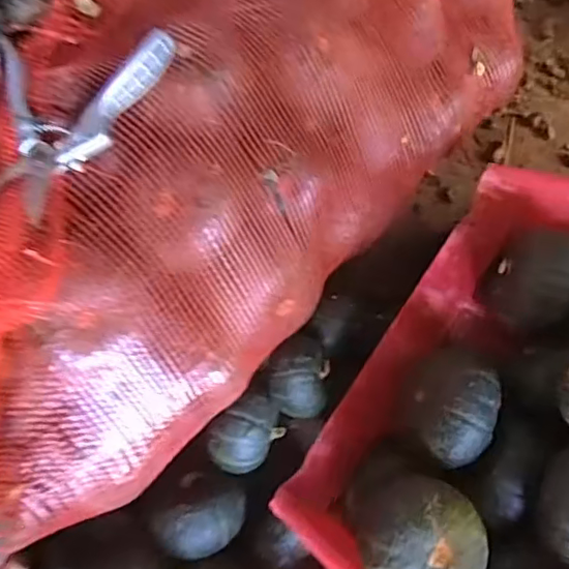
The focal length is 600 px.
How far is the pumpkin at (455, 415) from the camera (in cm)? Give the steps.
Opposite edges: (450, 346), (449, 468)
Real size ≈ 11.3 cm
Apparent size = √((450 − 449)² + (468 − 346)²) = 122 px
Distance from the camera = focal length × real size / apparent size = 600 × 11.3 / 122 = 55.6 cm
